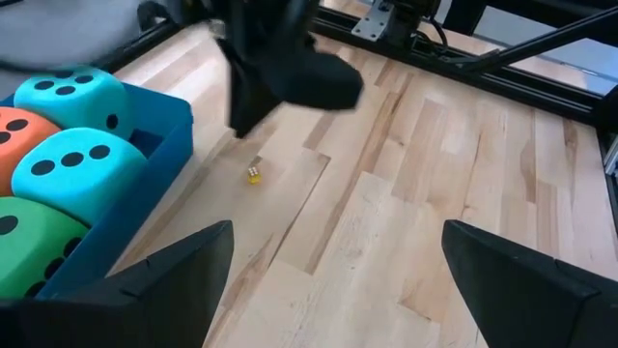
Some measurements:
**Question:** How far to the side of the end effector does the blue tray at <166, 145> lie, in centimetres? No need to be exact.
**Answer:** Left by 16 centimetres.

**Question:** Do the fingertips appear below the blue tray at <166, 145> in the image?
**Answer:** Yes.

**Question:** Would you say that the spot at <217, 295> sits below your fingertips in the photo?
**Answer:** Yes.

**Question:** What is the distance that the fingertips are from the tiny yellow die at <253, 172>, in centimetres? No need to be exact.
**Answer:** 28 centimetres.

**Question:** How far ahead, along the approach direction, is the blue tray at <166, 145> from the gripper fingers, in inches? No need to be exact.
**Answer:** 9 inches.

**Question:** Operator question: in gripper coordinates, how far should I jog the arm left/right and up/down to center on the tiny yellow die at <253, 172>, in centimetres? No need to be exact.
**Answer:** Left by 8 centimetres, down by 7 centimetres.

